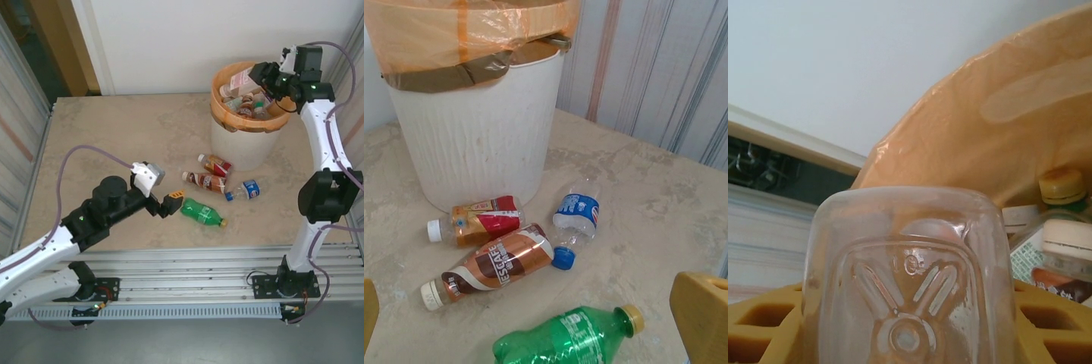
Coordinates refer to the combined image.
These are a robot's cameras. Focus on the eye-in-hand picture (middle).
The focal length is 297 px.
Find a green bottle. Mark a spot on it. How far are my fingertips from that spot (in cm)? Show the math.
Where the fingertips would meet: at (521, 288), depth ≈ 9.4 cm
Green bottle: at (564, 336), depth ≈ 28.0 cm
Ahead = object depth - fingertip depth = 28.0 - 9.4 = 18.6 cm
Right of the fingertips ≈ 4.3 cm
Down from the fingertips ≈ 11.5 cm
Distance = sqrt(ahead^2 + right^2 + down^2) = sqrt(18.6^2 + 4.3^2 + 11.5^2) = 22.3 cm
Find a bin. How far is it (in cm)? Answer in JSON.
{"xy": [476, 128], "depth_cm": 35.4}
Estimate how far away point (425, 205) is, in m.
0.493
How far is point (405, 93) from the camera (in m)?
0.345
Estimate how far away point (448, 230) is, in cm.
40.5
